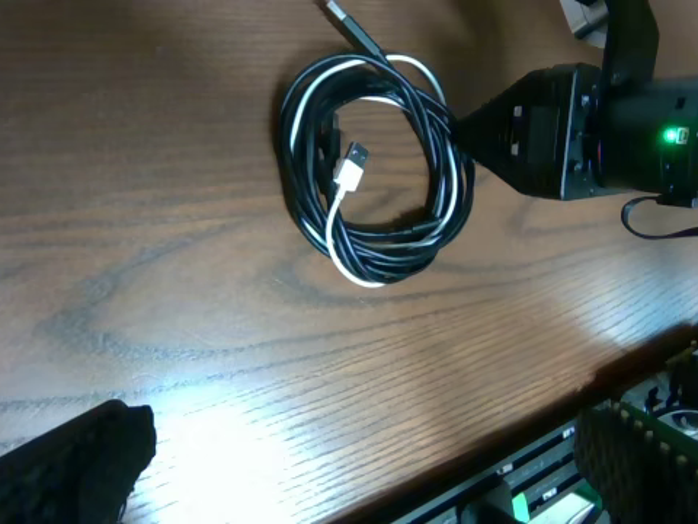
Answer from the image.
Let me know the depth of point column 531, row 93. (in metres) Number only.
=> 0.233
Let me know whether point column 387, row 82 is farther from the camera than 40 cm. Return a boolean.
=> false
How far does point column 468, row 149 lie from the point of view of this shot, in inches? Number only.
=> 11.6
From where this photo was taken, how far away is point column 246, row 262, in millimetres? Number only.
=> 276
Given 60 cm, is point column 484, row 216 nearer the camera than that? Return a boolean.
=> true
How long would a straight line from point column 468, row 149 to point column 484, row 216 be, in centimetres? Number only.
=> 7.4
